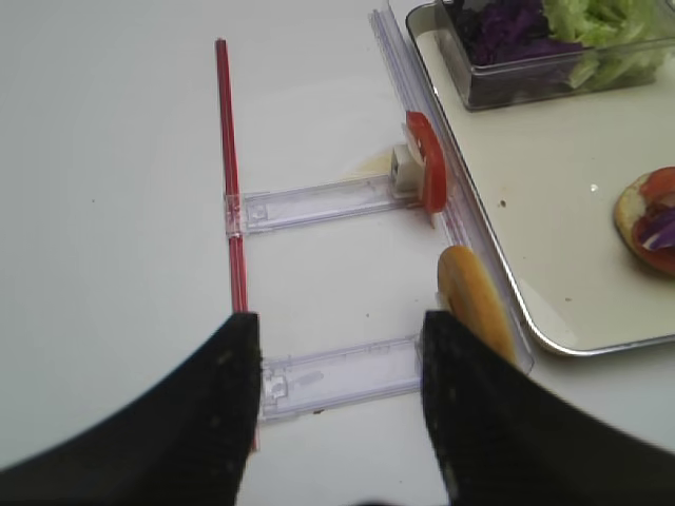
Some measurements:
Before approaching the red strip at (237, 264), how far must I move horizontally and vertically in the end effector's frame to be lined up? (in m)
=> left: 0.073, then down: 0.095
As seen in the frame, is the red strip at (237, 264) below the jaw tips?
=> no
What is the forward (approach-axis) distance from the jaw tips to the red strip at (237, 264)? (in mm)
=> 247
